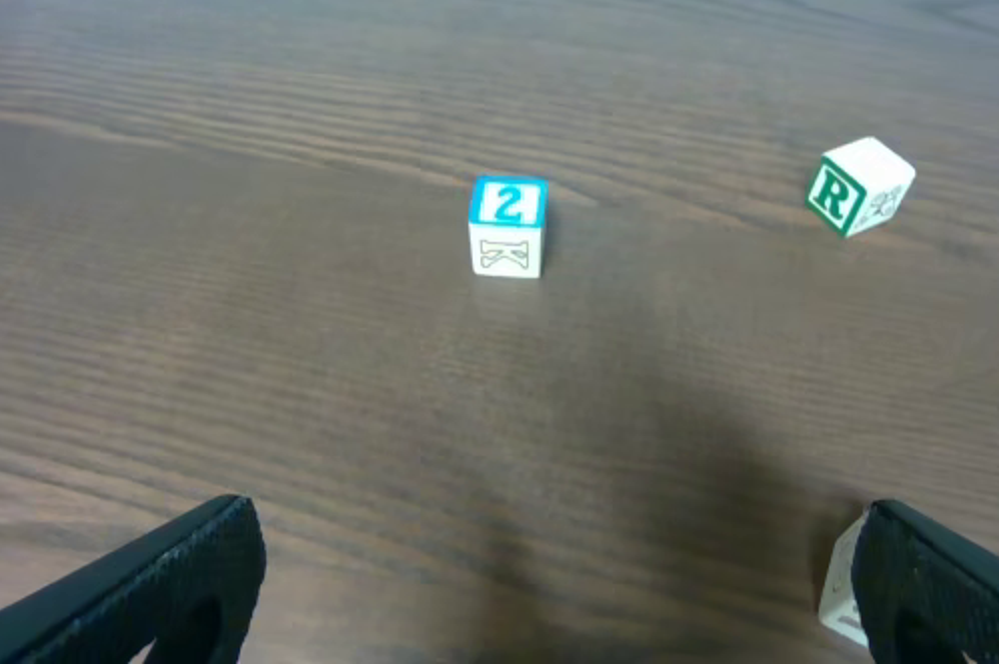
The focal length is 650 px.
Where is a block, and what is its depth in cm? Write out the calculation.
Location: (861, 183)
Opposite edges: (829, 223), (886, 148)
Size in pixels = sqrt((886 - 829)^2 + (223 - 148)^2) = 94 px
Real size ≈ 4.1 cm
Depth = focal length * real size / size in pixels = 650 * 4.1 / 94 = 28.4 cm
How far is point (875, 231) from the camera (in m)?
0.30
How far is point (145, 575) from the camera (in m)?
0.07
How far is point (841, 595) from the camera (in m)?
0.19
